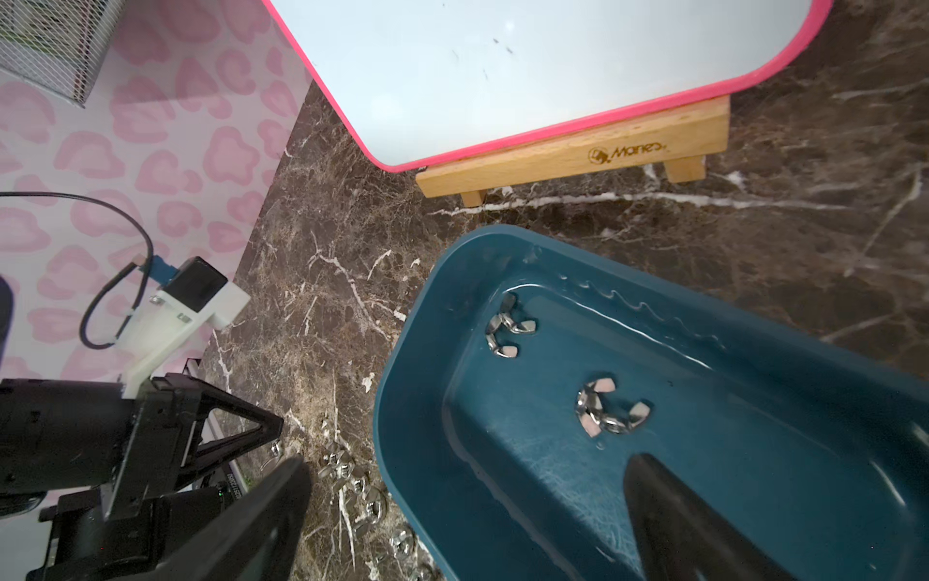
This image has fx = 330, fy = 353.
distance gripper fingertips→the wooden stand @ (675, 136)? 17.0 cm
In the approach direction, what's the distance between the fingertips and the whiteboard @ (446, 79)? 17.6 cm
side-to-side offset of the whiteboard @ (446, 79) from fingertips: left by 1.1 cm
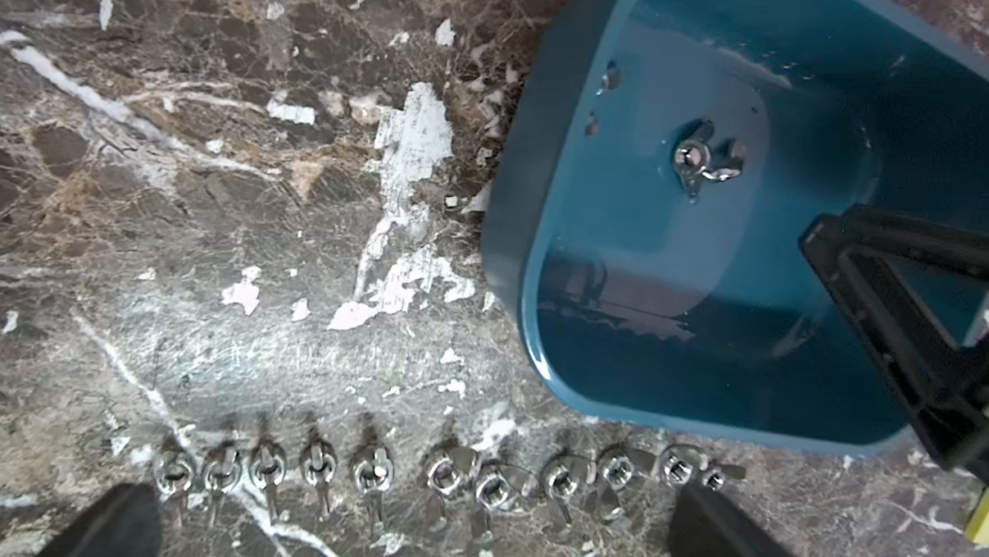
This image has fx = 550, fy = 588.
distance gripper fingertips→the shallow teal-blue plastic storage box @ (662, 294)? 22.4 cm
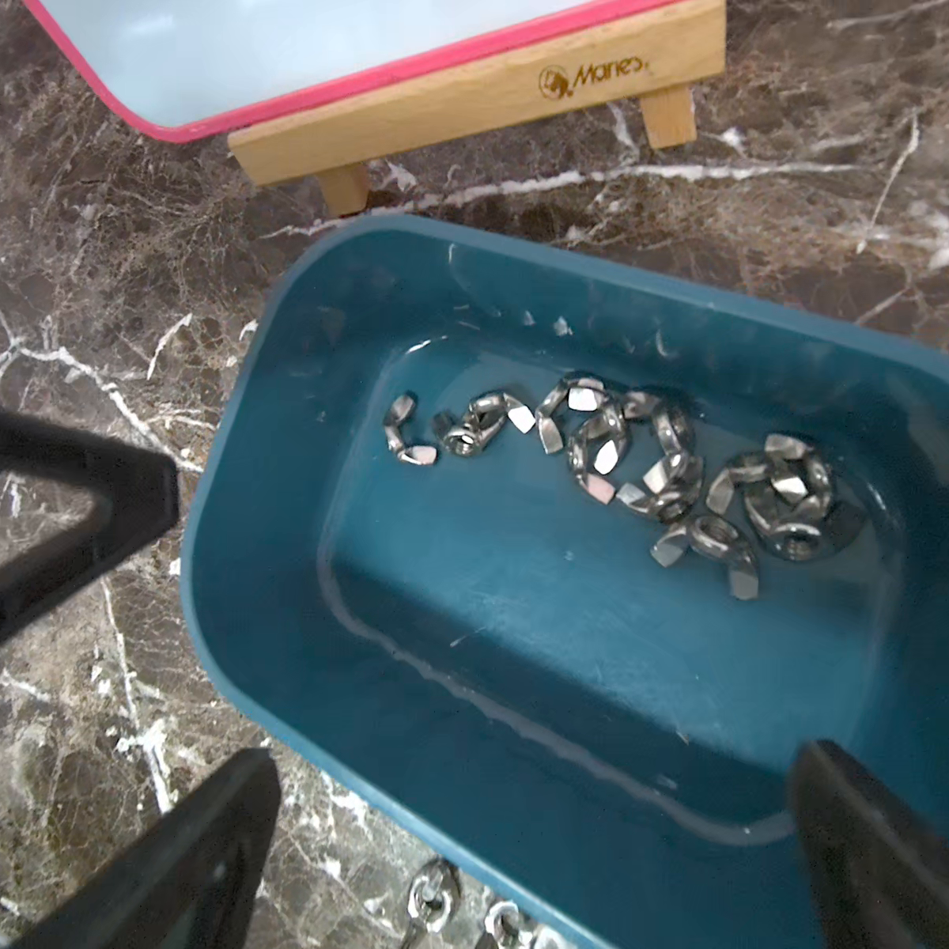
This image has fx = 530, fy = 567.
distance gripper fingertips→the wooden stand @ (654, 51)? 20.1 cm
